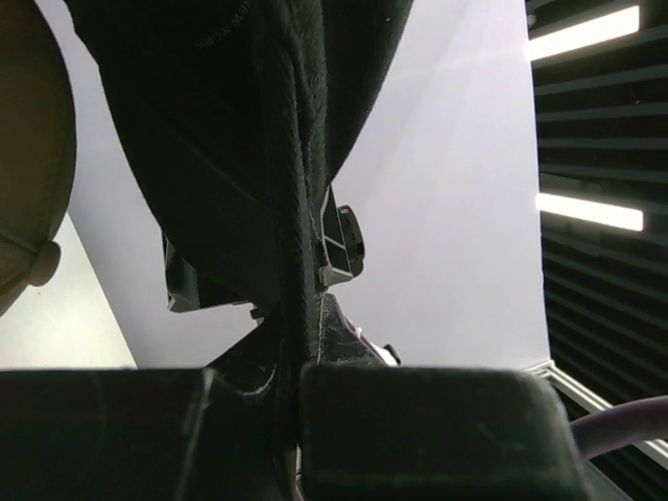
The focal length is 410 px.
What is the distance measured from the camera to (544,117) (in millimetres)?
2462

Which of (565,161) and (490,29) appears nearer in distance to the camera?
(490,29)

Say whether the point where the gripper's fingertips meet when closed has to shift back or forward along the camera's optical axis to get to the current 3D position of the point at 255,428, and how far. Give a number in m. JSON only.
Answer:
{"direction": "back", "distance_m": 0.099}

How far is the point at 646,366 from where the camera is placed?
241.5 centimetres

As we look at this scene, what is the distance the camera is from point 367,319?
0.935 metres

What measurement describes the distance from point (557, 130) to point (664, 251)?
2.871ft

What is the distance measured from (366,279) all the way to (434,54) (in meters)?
0.479

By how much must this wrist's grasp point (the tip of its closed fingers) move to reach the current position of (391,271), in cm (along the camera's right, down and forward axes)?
(15.2, 2.2, 76.8)

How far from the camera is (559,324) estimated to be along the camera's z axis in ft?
9.917

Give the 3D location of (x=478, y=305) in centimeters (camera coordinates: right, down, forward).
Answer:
(37.1, 12.4, 99.5)

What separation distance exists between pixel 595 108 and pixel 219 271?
2.595 metres

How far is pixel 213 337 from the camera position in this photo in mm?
861

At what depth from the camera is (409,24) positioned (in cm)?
78.8

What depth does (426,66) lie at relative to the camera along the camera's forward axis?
81.3 cm

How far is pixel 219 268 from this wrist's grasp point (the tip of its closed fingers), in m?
0.047

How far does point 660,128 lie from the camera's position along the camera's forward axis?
6.225ft

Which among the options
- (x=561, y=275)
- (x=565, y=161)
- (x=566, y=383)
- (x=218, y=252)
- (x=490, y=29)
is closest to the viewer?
(x=218, y=252)

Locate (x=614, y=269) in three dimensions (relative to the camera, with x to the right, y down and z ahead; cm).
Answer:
(174.9, 9.3, 246.2)

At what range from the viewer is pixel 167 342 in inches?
32.97

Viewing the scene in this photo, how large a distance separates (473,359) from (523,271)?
9.93 inches

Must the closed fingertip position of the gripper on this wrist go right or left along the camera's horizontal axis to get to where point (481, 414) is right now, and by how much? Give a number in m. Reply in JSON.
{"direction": "right", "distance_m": 0.017}

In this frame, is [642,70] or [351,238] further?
[642,70]

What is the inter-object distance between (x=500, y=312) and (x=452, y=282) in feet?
0.556

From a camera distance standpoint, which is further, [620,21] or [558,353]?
[558,353]

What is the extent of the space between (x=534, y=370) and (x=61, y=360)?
42.35 inches

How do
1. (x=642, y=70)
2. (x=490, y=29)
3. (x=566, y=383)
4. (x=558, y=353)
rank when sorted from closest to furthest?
(x=490, y=29) → (x=566, y=383) → (x=642, y=70) → (x=558, y=353)

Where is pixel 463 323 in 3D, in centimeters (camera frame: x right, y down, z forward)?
(33.7, 16.7, 99.9)
